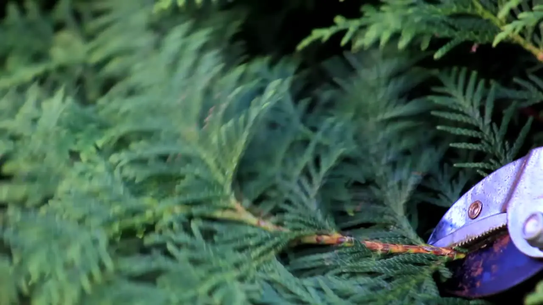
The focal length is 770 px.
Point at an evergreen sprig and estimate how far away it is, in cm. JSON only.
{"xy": [477, 119], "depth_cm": 40.4}
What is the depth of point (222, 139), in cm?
38.4
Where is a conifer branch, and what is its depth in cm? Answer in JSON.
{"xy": [335, 237], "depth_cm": 37.5}
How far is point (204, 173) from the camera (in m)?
0.382
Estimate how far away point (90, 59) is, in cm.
44.6
